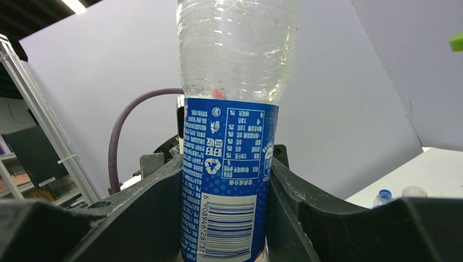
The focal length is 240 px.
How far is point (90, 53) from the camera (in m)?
0.700
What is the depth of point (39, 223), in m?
0.031
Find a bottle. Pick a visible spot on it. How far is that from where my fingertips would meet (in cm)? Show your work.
Where the fingertips would meet: at (225, 159), depth ≈ 14.9 cm
Bottle: at (386, 195), depth ≈ 62.6 cm
Forward = object depth − fingertip depth = 62.6 − 14.9 = 47.7 cm
Right of the fingertips ≈ 42.2 cm
Down from the fingertips ≈ 15.4 cm
Total distance = √(forward² + right² + down²) = √(47.7² + 42.2² + 15.4²) = 65.5 cm
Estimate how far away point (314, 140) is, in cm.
79.6
